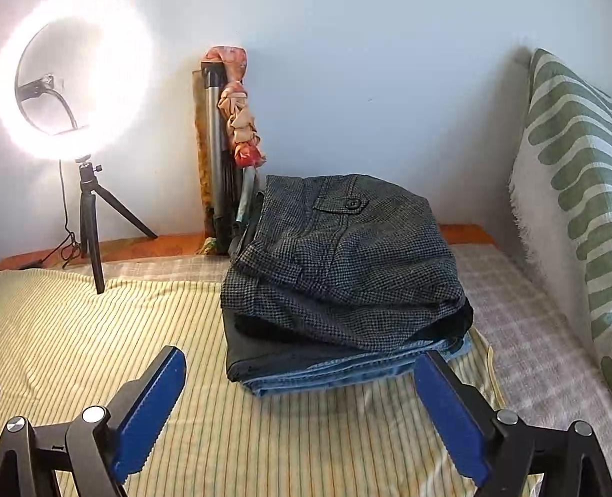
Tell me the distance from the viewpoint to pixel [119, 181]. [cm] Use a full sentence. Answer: From where the picture was taken, pixel [119, 181] is about 46.8 centimeters away.
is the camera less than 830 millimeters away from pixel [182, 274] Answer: Yes
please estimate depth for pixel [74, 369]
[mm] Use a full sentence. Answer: Pixel [74, 369] has a depth from the camera of 277 millimeters.
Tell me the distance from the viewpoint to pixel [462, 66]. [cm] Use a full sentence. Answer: Pixel [462, 66] is at a depth of 41.8 centimeters.
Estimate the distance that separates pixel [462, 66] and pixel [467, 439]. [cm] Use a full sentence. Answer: The distance separating pixel [462, 66] and pixel [467, 439] is roughly 56.3 centimeters.
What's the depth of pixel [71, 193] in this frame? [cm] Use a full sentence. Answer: Pixel [71, 193] lies at roughly 46.3 centimeters from the camera.
